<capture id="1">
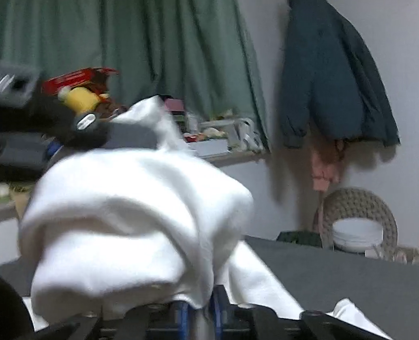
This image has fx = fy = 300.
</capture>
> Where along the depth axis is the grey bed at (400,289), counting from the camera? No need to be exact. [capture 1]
Approximately 0.3 m
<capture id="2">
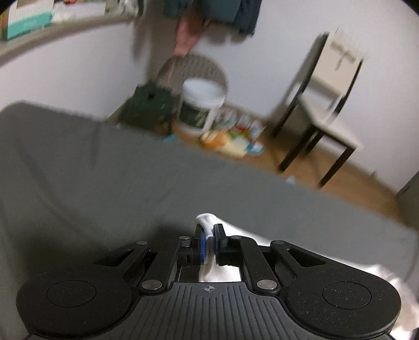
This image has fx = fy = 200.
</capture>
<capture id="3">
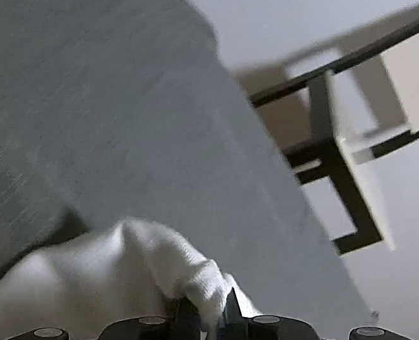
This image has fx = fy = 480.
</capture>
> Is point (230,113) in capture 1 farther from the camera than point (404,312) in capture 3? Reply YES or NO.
NO
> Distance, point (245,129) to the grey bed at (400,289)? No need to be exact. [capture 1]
Approximately 1.0 m
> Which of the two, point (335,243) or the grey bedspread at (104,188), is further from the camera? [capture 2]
Point (335,243)
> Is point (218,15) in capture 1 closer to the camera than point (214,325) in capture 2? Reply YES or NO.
NO
